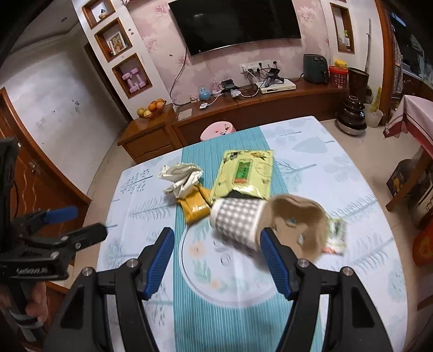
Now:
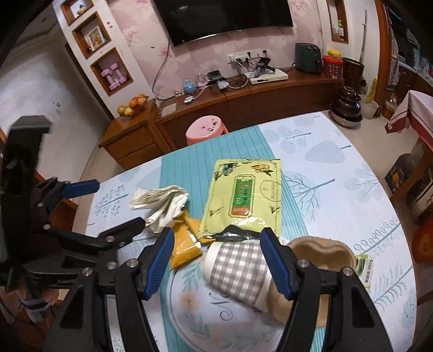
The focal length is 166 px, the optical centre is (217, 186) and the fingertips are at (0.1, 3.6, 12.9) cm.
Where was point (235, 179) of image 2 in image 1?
[238, 161]
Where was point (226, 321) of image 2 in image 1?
[225, 266]
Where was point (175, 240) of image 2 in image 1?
[192, 203]
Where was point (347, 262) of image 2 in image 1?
[318, 217]
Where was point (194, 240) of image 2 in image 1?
[206, 203]
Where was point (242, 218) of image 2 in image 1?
[241, 185]
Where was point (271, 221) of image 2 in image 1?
[262, 188]
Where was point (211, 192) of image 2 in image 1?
[220, 170]
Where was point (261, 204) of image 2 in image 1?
[255, 177]
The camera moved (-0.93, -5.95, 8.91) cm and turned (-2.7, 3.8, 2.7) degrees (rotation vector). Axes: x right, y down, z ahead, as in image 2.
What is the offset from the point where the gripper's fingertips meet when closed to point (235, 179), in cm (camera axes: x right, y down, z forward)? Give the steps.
Match in image 1: (238, 161)
Lens distortion: small
With the camera's turn undone = (238, 161) rotated by (2.7, -3.8, -2.7) degrees = (226, 152)
Disparity in y = 152 - 179 = -27 px
Pixels from centre = 152 - 186 = -34 px
Depth = (focal length × move down - pixels from centre × move ahead) / disparity = (166 × (-5.95) - (-34) × 8.91) / (-27) = (-987.7 - (-302.94)) / (-27) = -684.76 / (-27) = 25.4 cm
Right of the camera = (x - centre x) × depth / focal length = (235 - 217) × 25.4 / 166 = 2.8 cm
Down from the camera = (y - centre y) × depth / focal length = (179 - 186) × 25.4 / 166 = -1.1 cm
Offset = (right, down, depth) - fingertips = (2.8, -1.1, 25.4) - (0.1, 3.6, 12.9) = (2.7, -4.7, 12.5) cm
Would the fingertips close on that exact spot? no
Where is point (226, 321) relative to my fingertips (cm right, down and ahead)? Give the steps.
Match in image 1: (225, 266)
Lens distortion: too large to triangulate
Estimated depth ≈ 16.1 cm
Right of the camera ≈ 1.2 cm
Down from the camera ≈ 17.4 cm
Offset = (right, down, depth) - fingertips = (1.2, 17.4, 16.1) - (0.1, 3.6, 12.9) = (1.1, 13.8, 3.2) cm
Would the fingertips close on that exact spot? no
